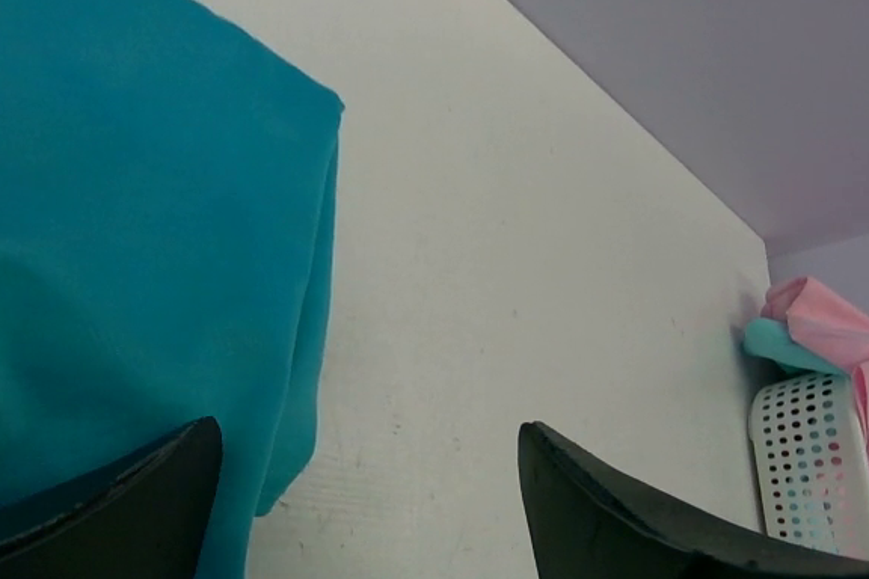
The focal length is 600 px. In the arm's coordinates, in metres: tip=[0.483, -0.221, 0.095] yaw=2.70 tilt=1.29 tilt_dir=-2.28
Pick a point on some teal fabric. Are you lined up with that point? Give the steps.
Teal fabric: pixel (124, 166)
Spot straight below the gripper: (280, 449)
Gap right in the picture ≈ -0.057 m
Gap up in the picture ≈ 0.072 m
Picture right, in the arm's axes = (cos(yaw), sin(yaw)) = (cos(2.70), sin(2.70)) = (-0.904, 0.427)
Picture up, in the arm's axes = (-sin(yaw), cos(yaw)) = (-0.427, -0.904)
Move = gap right × picture right + gap up × picture up = -0.057 × (-0.904, 0.427) + 0.072 × (-0.427, -0.904) = (0.021, -0.089) m
Goal = tip + move = (0.483, -0.221) + (0.021, -0.089) = (0.504, -0.310) m
Length of the move = √(0.021² + (-0.089)²) = 0.091 m
Lined up (within 0.02 m)? 0.091 ≥ 0.02, so no
